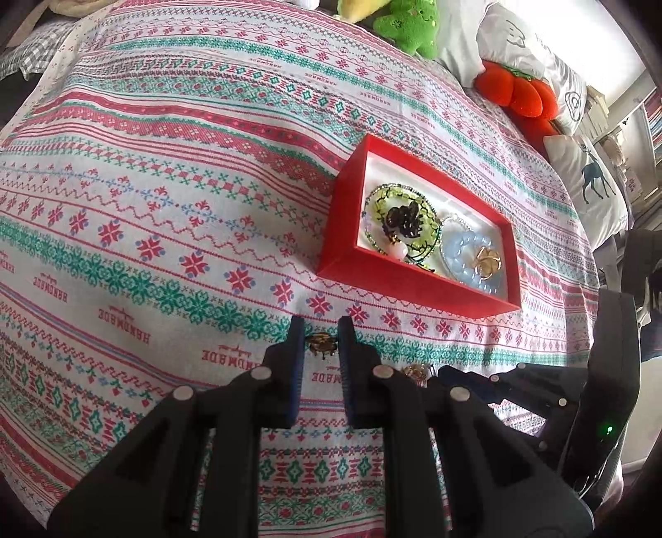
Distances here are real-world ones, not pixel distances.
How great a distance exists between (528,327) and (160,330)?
1.284ft

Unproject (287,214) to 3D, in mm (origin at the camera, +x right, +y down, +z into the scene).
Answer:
(-22, -32, 171)

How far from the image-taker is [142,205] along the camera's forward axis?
0.125 metres

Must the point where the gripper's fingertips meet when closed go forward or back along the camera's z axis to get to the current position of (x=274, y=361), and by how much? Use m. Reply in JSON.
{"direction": "back", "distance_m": 0.044}

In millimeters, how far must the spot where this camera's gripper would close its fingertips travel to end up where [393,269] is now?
53

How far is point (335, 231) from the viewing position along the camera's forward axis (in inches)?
6.42

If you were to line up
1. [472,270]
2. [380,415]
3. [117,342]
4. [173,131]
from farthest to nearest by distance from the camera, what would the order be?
[472,270] > [173,131] > [117,342] > [380,415]

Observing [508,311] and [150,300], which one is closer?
[150,300]

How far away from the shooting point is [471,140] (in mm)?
316

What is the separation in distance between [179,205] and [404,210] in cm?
14.3

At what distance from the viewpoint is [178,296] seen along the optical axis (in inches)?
4.82

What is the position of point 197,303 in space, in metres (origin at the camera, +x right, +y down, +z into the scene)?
(-0.067, 0.024, 0.127)

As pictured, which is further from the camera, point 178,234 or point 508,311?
point 508,311

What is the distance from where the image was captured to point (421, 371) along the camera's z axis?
0.176 m

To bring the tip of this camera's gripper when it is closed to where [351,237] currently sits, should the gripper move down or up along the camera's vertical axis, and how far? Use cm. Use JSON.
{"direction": "up", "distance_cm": 4.7}

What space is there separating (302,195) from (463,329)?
0.183 meters

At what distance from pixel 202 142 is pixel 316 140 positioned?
0.093 metres

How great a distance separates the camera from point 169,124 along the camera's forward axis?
0.504ft

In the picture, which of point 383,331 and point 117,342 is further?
point 383,331

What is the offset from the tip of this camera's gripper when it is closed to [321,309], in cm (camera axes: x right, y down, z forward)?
(0.1, -0.3, 3.3)

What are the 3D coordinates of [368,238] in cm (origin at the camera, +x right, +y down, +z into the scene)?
(3.0, -1.4, 15.5)

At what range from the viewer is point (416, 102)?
0.280 metres

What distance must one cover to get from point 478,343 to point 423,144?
8.70 inches

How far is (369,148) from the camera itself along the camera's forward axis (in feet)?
0.560

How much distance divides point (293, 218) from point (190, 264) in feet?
0.250

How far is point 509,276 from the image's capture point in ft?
0.629

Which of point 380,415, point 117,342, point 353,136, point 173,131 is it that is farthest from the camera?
point 353,136
